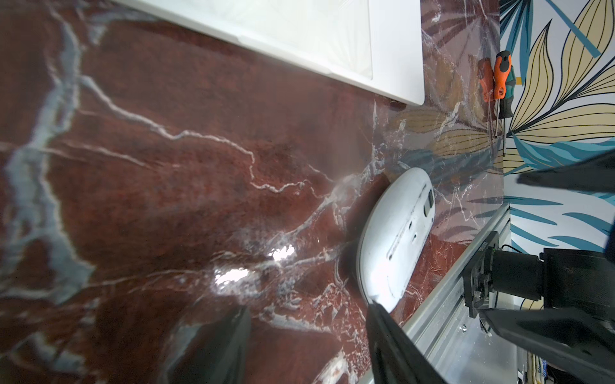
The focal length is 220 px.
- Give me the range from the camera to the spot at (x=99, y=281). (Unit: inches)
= 2.7
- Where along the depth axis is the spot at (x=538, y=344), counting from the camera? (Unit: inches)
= 4.7
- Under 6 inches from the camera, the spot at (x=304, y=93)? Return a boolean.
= true
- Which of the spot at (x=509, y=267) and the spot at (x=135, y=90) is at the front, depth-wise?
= spot at (x=135, y=90)
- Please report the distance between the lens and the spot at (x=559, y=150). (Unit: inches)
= 19.3
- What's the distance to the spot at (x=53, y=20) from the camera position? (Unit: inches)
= 2.4
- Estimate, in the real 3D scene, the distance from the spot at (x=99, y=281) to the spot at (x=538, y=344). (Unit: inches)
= 8.2
